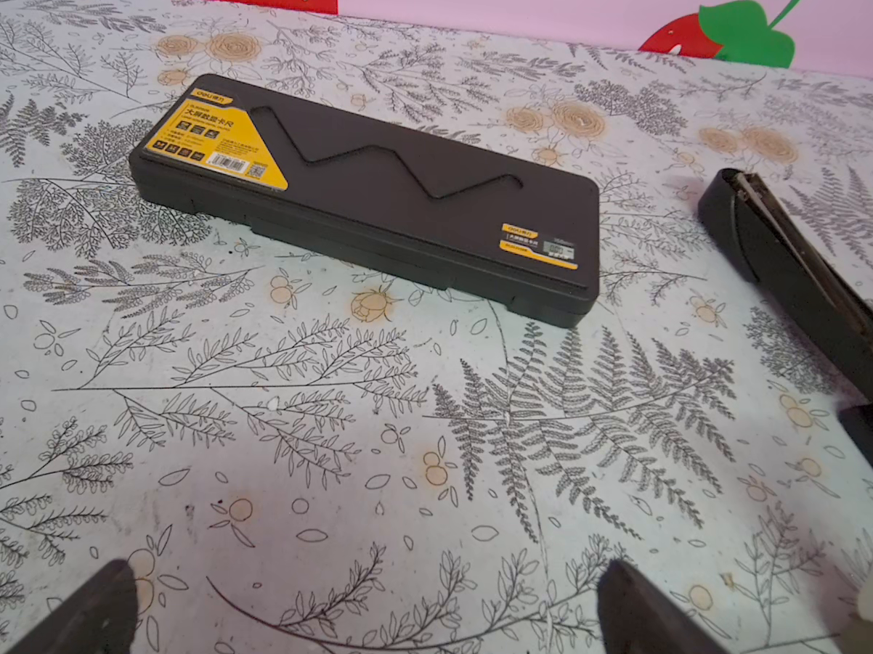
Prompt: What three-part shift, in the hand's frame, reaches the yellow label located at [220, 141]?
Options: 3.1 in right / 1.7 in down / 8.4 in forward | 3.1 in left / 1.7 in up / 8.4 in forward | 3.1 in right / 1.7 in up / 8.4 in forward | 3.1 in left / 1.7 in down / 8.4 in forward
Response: 3.1 in left / 1.7 in up / 8.4 in forward

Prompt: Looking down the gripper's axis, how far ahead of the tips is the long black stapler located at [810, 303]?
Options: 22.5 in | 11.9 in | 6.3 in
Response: 6.3 in

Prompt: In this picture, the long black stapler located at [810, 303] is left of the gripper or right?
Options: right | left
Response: right

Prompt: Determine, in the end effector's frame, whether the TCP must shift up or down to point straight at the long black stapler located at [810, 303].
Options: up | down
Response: down

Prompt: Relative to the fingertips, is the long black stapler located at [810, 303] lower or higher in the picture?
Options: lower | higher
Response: higher

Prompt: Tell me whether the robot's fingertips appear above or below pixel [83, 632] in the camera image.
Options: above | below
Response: above

